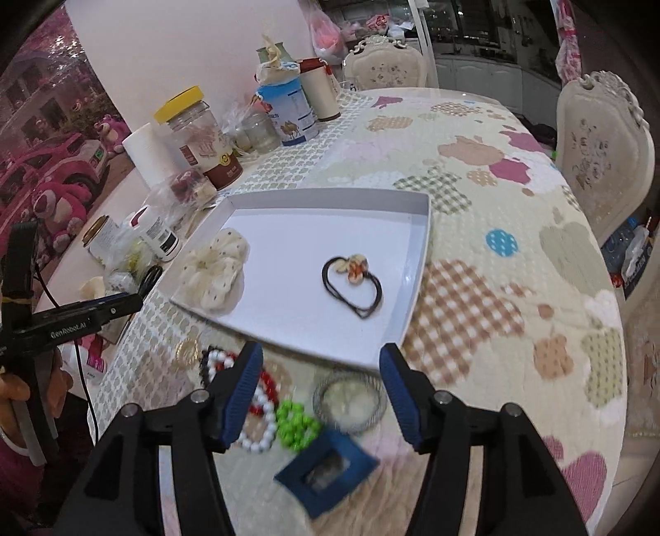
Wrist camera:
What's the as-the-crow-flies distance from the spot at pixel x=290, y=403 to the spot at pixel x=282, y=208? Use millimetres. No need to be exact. 288 mm.
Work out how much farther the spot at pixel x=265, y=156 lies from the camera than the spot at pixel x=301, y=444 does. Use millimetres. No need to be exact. 392 mm.
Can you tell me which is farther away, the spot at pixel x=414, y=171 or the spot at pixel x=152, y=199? The spot at pixel x=152, y=199.
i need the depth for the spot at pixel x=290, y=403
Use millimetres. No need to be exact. 199 mm.
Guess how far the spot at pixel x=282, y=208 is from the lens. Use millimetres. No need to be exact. 382 mm.
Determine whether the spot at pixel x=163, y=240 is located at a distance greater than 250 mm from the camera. Yes.
